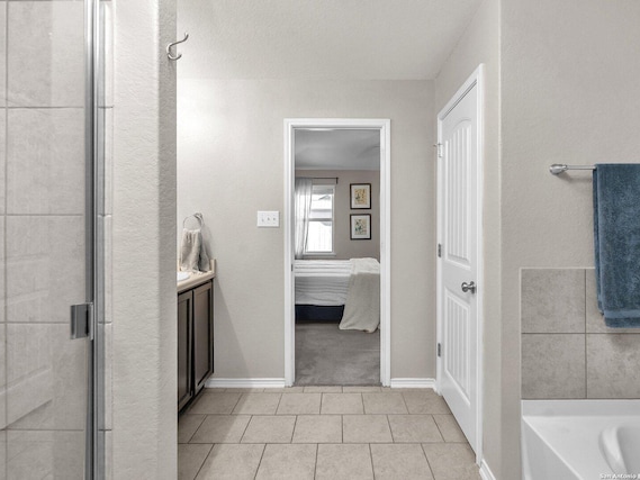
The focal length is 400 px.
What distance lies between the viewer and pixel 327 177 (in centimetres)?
744

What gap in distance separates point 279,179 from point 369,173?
4640 millimetres

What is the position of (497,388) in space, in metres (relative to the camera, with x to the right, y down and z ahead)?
(0.79, 0.66, 1.74)

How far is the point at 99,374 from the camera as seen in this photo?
1.14 m

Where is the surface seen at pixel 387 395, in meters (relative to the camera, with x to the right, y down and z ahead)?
(0.49, 1.12, 2.87)

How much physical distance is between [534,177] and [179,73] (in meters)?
2.52

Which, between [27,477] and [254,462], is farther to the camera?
[254,462]

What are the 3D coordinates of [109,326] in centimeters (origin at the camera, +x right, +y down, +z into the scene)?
(-59, 24, 115)

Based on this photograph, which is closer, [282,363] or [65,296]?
[65,296]

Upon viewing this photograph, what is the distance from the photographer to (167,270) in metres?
1.22

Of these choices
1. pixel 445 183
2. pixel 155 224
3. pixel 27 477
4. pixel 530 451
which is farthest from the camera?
pixel 445 183

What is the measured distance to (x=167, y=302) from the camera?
123 centimetres

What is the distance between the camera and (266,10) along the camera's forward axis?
2.10 metres

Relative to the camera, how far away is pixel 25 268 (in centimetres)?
89

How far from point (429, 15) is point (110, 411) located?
2.23m

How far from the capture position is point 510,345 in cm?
169

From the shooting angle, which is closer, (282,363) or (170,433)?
(170,433)

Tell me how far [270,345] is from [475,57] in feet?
7.65

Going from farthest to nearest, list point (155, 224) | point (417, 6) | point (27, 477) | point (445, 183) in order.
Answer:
1. point (445, 183)
2. point (417, 6)
3. point (155, 224)
4. point (27, 477)

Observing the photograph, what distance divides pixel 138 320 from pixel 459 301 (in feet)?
5.88

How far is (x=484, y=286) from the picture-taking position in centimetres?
191

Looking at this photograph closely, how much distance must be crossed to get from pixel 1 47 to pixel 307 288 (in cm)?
419

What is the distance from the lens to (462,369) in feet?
7.49
